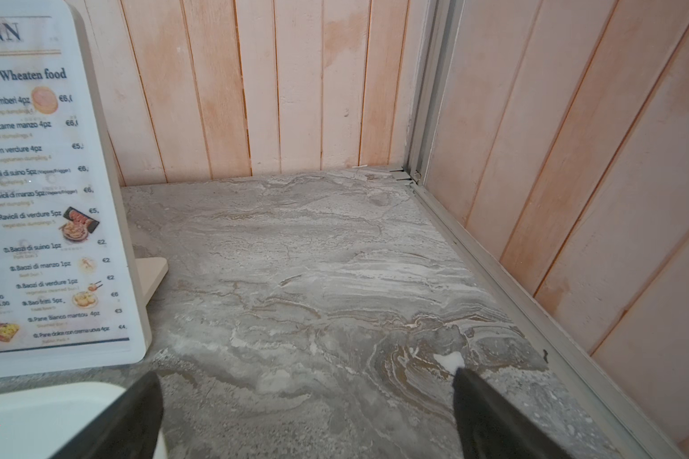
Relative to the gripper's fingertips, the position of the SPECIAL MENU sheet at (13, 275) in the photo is higher.
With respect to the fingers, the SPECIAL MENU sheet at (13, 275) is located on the left.
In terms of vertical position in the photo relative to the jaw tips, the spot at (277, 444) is further down.
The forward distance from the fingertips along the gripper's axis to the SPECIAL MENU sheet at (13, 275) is 10 centimetres.
